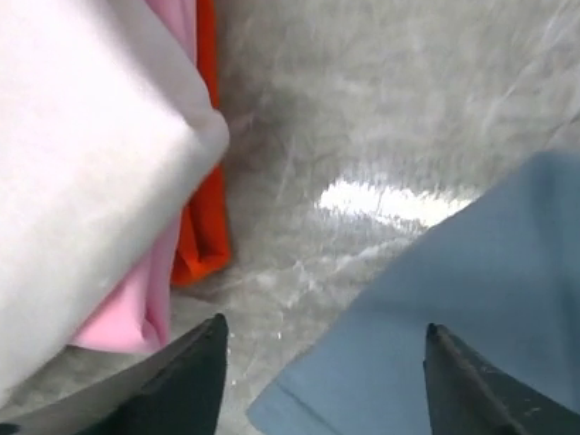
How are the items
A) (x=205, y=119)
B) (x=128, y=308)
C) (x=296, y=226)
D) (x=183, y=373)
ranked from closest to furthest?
(x=183, y=373)
(x=205, y=119)
(x=128, y=308)
(x=296, y=226)

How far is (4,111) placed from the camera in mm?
189

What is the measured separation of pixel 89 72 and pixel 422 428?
173 millimetres

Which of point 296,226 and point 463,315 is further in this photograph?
point 296,226

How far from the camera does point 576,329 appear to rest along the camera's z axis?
7.46 inches

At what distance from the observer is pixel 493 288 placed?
0.20m

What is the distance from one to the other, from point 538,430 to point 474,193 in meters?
0.14

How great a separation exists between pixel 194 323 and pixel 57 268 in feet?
0.26

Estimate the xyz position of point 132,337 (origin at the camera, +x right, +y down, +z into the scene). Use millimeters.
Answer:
(-58, 44, 207)

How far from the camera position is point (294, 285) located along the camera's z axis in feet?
0.77

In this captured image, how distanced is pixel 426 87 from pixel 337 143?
0.134 ft

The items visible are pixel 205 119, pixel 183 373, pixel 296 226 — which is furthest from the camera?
pixel 296 226

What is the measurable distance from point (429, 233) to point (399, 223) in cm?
1.2

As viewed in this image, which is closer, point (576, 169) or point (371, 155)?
point (576, 169)

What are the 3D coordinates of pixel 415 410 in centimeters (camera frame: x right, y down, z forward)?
(5.0, 7.7, 21.3)

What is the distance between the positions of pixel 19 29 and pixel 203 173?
0.07 metres

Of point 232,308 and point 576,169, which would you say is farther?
point 232,308

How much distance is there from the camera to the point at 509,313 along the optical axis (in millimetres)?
199

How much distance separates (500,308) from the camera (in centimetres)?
20.0

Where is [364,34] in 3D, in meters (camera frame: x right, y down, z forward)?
(0.029, -0.071, 0.221)

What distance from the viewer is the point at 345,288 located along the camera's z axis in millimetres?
224

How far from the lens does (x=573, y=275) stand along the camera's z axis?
0.19m

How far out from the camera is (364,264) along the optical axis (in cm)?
22.1
